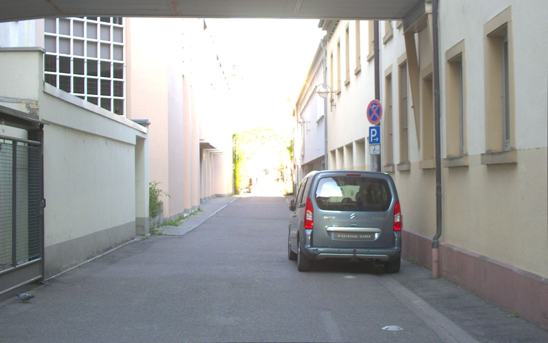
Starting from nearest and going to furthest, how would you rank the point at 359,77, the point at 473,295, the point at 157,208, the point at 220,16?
the point at 473,295, the point at 220,16, the point at 157,208, the point at 359,77

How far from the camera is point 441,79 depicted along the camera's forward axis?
1643 centimetres

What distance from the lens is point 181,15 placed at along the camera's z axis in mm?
17164

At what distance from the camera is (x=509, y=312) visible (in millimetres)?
11463

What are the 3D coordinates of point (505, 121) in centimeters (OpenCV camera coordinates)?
(287, -56, 1206)

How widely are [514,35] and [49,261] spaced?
725 centimetres

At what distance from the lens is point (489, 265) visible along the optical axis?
1259 cm

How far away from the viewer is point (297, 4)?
15.9m

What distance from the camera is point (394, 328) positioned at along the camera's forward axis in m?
10.8

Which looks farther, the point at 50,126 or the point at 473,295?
the point at 50,126

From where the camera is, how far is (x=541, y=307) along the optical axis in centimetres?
1001

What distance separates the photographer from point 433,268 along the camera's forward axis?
17.1 meters

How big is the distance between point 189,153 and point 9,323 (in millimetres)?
26982

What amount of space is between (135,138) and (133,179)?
0.98 meters

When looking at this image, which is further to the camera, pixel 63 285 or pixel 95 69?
pixel 95 69

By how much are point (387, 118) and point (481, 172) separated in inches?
379

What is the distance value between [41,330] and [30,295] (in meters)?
3.38

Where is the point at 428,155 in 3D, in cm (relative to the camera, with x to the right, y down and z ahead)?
(283, -23, 1772)

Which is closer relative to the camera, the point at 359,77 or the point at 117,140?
the point at 117,140

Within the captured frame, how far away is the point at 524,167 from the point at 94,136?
31.4 feet

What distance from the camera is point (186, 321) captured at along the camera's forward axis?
10941 mm

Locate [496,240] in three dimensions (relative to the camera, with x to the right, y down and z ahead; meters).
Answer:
(2.82, 0.91, 12.30)

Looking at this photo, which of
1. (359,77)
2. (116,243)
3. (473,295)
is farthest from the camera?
(359,77)
